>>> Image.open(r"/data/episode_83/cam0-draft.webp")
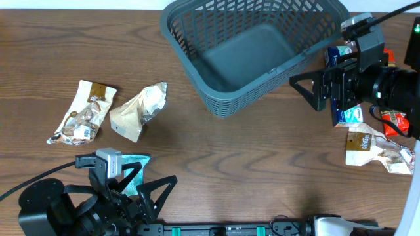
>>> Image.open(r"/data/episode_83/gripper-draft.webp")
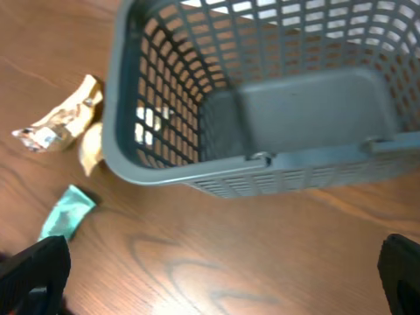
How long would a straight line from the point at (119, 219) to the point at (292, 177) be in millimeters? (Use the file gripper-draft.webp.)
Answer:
378
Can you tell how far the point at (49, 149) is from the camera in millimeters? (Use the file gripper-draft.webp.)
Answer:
636
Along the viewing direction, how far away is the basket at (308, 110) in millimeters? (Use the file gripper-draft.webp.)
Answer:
531
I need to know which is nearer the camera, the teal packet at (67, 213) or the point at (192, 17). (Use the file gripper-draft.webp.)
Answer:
point at (192, 17)
